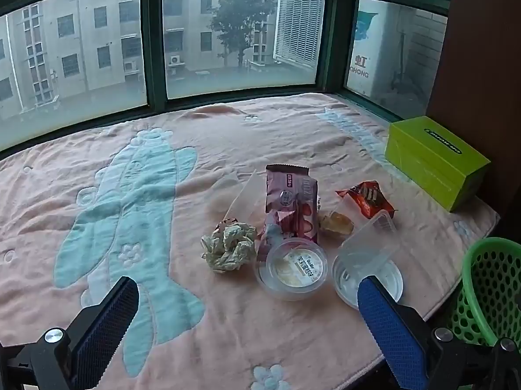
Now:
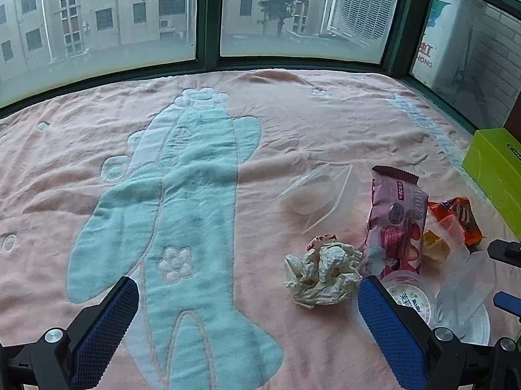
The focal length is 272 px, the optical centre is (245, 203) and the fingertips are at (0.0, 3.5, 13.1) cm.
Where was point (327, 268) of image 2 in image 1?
[226, 239]
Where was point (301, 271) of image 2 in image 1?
[210, 244]
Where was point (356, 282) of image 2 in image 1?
[249, 247]
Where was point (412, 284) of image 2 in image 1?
[305, 248]
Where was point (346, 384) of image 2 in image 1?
[257, 330]
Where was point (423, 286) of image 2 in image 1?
[315, 249]
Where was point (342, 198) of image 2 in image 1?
[244, 193]
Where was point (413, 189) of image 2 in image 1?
[302, 177]
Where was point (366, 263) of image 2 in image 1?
[266, 238]
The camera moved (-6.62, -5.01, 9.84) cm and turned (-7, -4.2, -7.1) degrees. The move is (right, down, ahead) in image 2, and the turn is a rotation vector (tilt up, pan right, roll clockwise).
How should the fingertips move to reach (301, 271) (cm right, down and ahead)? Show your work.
Match in image 1: (210, 244)
Lens distortion: small
Corrected for the turn = (210, 244) rotated by (7, 4.2, 7.1) degrees = (228, 207)
Shift in x = 228 - 301 = -73 px
Pixels from centre = 228 - 245 = -17 px
Depth = (focal length * move right - pixels from centre * move ahead) / shift = (272 * (-6.62) - (-17) * 9.84) / (-73) = (-1800.64 - (-167.28)) / (-73) = -1633.36 / (-73) = 22.4 cm
Right of the camera ~ 4.8 cm
Down from the camera ~ 5.8 cm
From the fingertips = (right, down, depth) - fingertips = (4.8, 5.8, 22.4) - (0.0, 3.5, 13.1) = (4.8, 2.3, 9.3) cm
Is that point where the fingertips would close? no
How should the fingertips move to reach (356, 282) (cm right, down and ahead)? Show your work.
Match in image 1: (249, 247)
Lens distortion: too large to triangulate
Estimated depth ~ 19.7 cm
Right of the camera ~ 8.9 cm
Down from the camera ~ 6.3 cm
From the fingertips = (right, down, depth) - fingertips = (8.9, 6.3, 19.7) - (0.0, 3.5, 13.1) = (8.9, 2.8, 6.6) cm
Is that point where the fingertips would close? no
